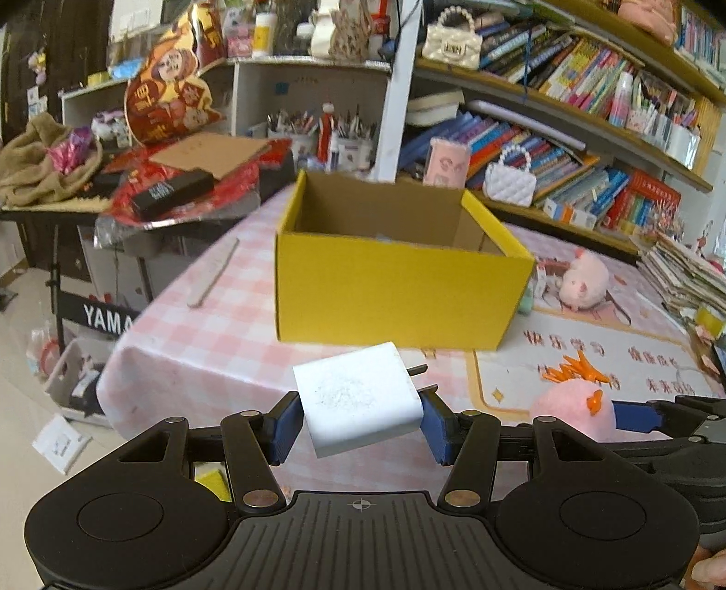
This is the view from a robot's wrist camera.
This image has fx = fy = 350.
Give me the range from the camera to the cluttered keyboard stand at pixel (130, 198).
Depth: 52.0 cm.

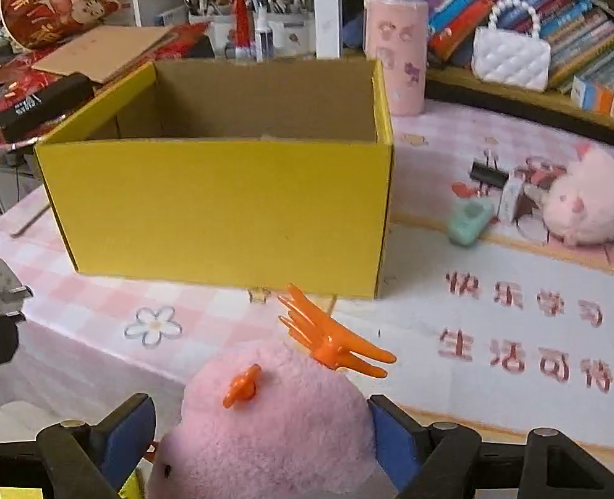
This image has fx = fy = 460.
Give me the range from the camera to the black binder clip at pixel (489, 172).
Depth: 46.8 cm.

